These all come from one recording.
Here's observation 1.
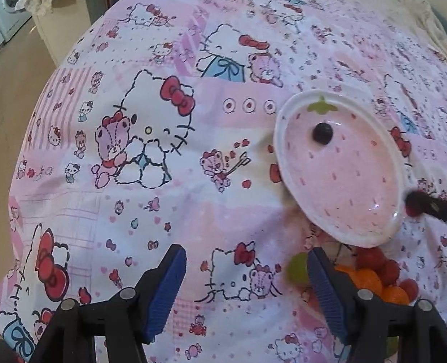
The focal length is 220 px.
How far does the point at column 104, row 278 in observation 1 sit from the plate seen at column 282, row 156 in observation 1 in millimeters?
Roughly 190 mm

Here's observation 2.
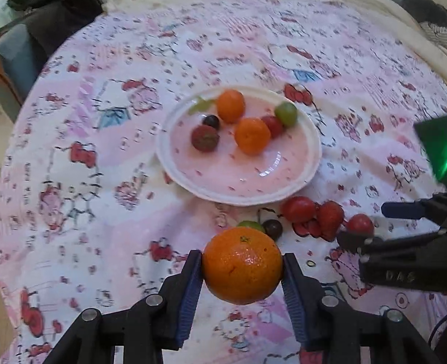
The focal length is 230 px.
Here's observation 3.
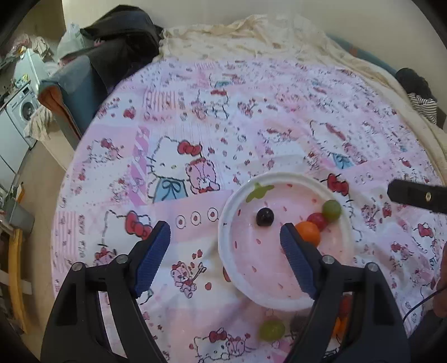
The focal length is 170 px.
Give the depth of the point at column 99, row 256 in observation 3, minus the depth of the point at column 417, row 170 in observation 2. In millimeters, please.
-62 mm

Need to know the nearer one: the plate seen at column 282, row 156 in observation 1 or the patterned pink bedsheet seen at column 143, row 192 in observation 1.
The patterned pink bedsheet

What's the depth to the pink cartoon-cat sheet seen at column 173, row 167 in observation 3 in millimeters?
Roughly 261 mm

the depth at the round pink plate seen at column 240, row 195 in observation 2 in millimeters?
Roughly 232 mm

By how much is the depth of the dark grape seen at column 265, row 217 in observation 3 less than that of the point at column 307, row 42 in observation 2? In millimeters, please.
196 mm

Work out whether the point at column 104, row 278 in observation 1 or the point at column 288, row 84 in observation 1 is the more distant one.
The point at column 288, row 84 in observation 1

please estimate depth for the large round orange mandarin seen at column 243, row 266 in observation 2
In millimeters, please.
Roughly 97 mm

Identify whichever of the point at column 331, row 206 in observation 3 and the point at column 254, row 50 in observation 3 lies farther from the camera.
The point at column 254, row 50 in observation 3

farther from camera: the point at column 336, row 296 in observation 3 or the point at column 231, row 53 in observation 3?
The point at column 231, row 53 in observation 3

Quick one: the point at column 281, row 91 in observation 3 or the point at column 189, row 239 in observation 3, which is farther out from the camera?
The point at column 281, row 91 in observation 3

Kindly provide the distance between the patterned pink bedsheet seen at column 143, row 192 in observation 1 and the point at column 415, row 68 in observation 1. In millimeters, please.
Roughly 667 mm

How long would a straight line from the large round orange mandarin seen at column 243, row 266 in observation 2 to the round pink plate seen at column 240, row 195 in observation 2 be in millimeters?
Roughly 137 mm

